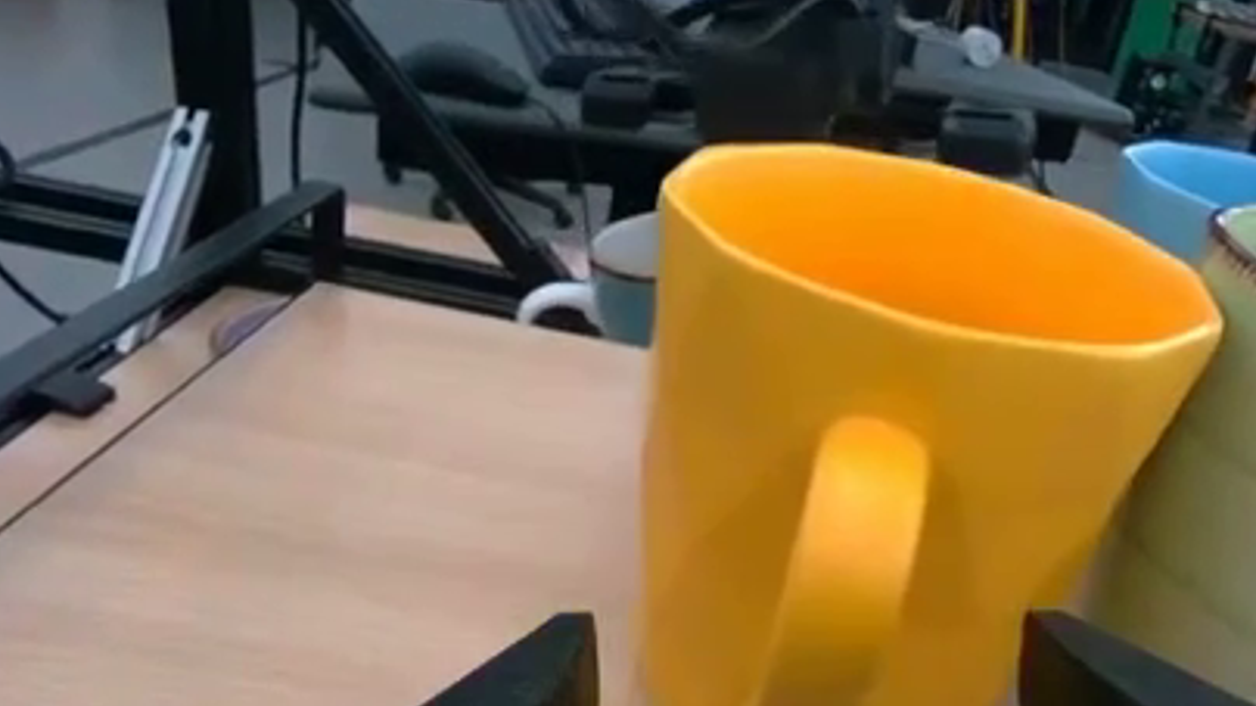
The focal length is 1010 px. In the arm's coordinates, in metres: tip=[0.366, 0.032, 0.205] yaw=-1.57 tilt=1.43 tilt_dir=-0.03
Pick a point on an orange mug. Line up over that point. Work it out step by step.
Orange mug: pixel (890, 471)
Where the gripper would land: below the picture
Error right in the picture ≈ 0.007 m
Error up in the picture ≈ 0.021 m
Picture right, in the arm's axes = (cos(yaw), sin(yaw)) = (cos(-1.57), sin(-1.57)) = (0.001, -1.000)
Picture up, in the arm's axes = (-sin(yaw), cos(yaw)) = (1.000, 0.001)
Move = error right × picture right + error up × picture up = 0.007 × (0.001, -1.000) + 0.021 × (1.000, 0.001) = (0.021, -0.007) m
Target = tip + move = (0.366, 0.032) + (0.021, -0.007) = (0.387, 0.025) m
Length of the move = √(0.021² + (-0.007)²) = 0.022 m
Lined up to begin with (within 0.02 m)? 0.022 ≥ 0.02, so no
